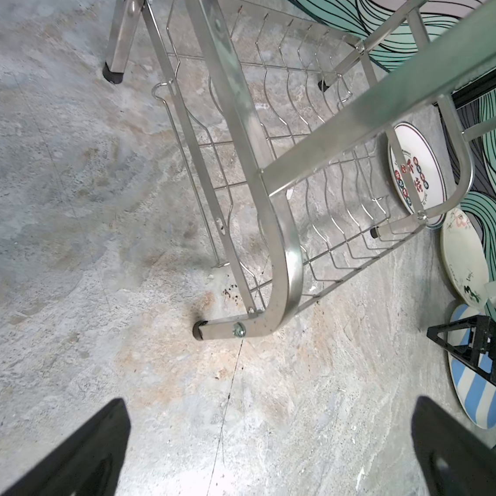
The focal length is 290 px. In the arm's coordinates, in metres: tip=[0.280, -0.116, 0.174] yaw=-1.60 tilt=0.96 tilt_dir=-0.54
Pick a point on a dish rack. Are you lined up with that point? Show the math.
Dish rack: at (279, 244)
Going straight down, the gripper lands at: (140, 375)
Offset right in the picture: about 0.020 m
Offset up in the picture: about 0.062 m
Picture right, in the arm's axes = (cos(yaw), sin(yaw)) = (cos(-1.60), sin(-1.60)) = (-0.029, -1.000)
Picture up, in the arm's axes = (-sin(yaw), cos(yaw)) = (1.000, -0.029)
Move = offset right * picture right + offset up * picture up = 0.020 * (-0.029, -1.000) + 0.062 * (1.000, -0.029) = (0.061, -0.022) m
New position = tip + move = (0.280, -0.116) + (0.061, -0.022) = (0.341, -0.138) m
Distance to move = sqrt(0.061^2 + (-0.022)^2) = 0.065 m
Lined up (within 0.02 m)? 0.065 >= 0.02, so no
